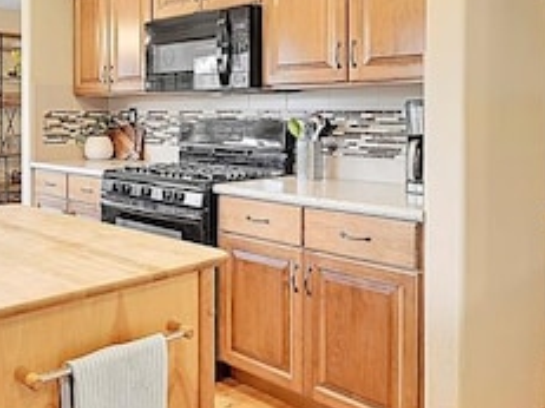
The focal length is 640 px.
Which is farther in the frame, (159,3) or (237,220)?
(159,3)

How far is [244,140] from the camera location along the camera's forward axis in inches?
146

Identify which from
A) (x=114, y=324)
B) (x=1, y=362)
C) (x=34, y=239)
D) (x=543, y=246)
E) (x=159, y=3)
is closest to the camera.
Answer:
(x=1, y=362)

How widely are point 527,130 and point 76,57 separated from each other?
286 centimetres

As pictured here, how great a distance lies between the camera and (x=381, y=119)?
3276mm

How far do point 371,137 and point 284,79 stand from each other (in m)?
0.51

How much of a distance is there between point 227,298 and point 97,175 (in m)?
1.12

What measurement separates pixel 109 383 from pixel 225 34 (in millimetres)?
2360

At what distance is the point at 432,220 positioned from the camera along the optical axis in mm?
2329

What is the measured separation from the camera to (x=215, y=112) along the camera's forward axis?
12.7 feet

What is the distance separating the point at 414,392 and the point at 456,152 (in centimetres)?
86

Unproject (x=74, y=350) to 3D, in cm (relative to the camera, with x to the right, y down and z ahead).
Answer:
(-41, 30, 129)

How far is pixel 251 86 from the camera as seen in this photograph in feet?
10.8

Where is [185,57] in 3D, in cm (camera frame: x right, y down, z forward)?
(-51, -83, 354)

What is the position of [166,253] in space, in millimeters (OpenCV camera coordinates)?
(-269, 119, 1568)

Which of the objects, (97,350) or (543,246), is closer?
(97,350)

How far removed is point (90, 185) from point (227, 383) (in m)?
1.34

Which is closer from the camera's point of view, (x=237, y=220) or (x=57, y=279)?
(x=57, y=279)

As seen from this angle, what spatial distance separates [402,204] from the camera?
2.55 m

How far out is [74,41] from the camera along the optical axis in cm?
421

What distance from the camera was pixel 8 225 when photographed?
1.77 m

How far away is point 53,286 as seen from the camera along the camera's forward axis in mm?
1255

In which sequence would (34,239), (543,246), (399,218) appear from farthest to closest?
1. (543,246)
2. (399,218)
3. (34,239)
